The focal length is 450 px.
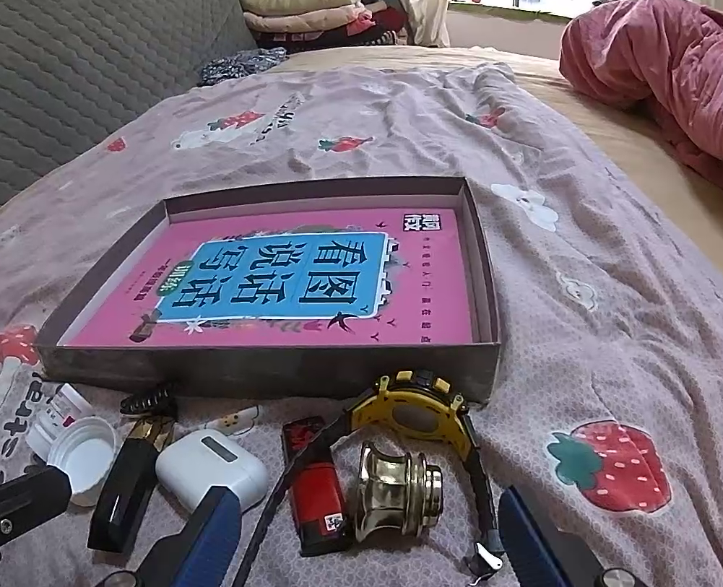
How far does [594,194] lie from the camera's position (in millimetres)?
392

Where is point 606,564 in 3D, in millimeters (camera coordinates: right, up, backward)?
(106, -111, -141)

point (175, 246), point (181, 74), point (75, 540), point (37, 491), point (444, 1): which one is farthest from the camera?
point (444, 1)

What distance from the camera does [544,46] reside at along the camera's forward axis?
7.964 ft

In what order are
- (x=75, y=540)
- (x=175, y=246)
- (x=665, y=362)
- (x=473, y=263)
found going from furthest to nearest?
(x=175, y=246) → (x=473, y=263) → (x=665, y=362) → (x=75, y=540)

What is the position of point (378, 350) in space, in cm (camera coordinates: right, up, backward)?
(0.8, -2.7, -20.8)

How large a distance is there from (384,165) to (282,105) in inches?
15.01

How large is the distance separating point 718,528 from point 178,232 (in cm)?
48.3

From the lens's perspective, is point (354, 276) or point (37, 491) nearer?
point (37, 491)

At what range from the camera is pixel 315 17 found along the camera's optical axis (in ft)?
5.43

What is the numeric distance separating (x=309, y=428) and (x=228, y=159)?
458mm

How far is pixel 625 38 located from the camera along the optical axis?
2.052 feet

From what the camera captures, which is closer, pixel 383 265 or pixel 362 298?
pixel 362 298

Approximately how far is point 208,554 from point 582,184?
0.45 metres

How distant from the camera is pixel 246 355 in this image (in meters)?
0.22

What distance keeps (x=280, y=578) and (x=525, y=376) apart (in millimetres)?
159

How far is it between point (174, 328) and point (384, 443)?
0.17 m

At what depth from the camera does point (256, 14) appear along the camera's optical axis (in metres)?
1.66

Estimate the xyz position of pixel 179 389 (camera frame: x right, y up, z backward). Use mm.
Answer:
(-107, -53, -240)

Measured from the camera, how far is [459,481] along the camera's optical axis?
0.618 feet

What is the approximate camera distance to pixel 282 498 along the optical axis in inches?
7.16

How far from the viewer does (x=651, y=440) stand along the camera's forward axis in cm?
18.2
